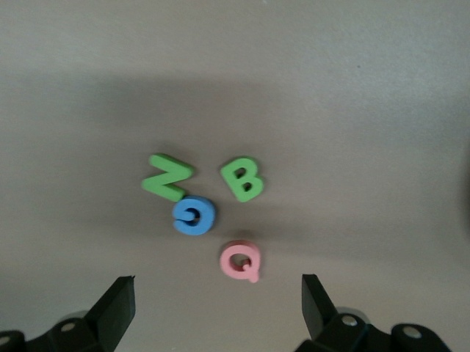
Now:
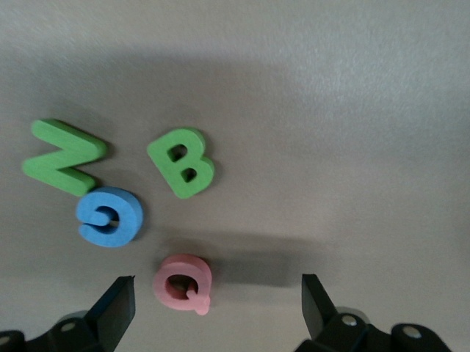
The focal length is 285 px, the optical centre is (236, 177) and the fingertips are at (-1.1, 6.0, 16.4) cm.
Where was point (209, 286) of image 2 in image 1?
[258, 261]
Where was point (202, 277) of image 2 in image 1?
[254, 255]
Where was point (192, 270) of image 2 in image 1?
[247, 250]
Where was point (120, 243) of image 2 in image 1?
[200, 232]
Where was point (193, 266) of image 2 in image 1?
[248, 247]
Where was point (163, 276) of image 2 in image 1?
[227, 254]
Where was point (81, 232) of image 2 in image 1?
[175, 225]
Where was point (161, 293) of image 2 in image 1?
[226, 267]
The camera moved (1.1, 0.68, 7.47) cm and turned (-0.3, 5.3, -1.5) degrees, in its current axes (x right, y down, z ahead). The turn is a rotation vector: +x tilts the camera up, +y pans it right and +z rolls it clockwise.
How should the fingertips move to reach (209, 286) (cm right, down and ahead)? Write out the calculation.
In image 1: (258, 261)
Lens distortion: small
With the camera's turn undone = (258, 261) rotated by (0.3, -5.3, 1.5) degrees = (229, 259)
Disparity in y = 259 - 286 = -27 px
Pixels from centre = 259 - 177 = 82 px
Depth = (focal length · move down - pixels from centre · move ahead) / disparity = (285 · 0.68 - 82 · 7.47) / (-27) = (193.8 - 612.54) / (-27) = -418.74 / (-27) = 15.5 cm
Right of the camera = (x - centre x) · depth / focal length = (209 - 236) · 15.5 / 285 = -1.5 cm
Down from the camera = (y - centre y) · depth / focal length = (286 - 177) · 15.5 / 285 = 5.9 cm
From the fingertips = (right, down, depth) - fingertips = (-1.5, 5.9, 15.5) - (-1.1, 6.0, 16.4) = (-0.4, -0.1, -0.9) cm
Is that point where the fingertips would close? yes
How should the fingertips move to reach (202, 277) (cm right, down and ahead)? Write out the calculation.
In image 1: (254, 255)
Lens distortion: small
With the camera's turn undone = (254, 255) rotated by (0.3, -5.3, 1.5) degrees = (226, 253)
Disparity in x = 226 - 202 = 24 px
Pixels from centre = 226 - 236 = -10 px
Depth = (focal length · move right - pixels from centre · move ahead) / disparity = (285 · 1.1 - (-10) · 7.47) / 24 = (313.5 - (-74.7)) / 24 = 388.2 / 24 = 16.2 cm
Right of the camera = (x - centre x) · depth / focal length = (202 - 236) · 16.2 / 285 = -1.9 cm
Down from the camera = (y - centre y) · depth / focal length = (277 - 177) · 16.2 / 285 = 5.7 cm
From the fingertips = (right, down, depth) - fingertips = (-1.9, 5.7, 16.2) - (-1.1, 6.0, 16.4) = (-0.8, -0.3, -0.2) cm
Is that point where the fingertips would close? yes
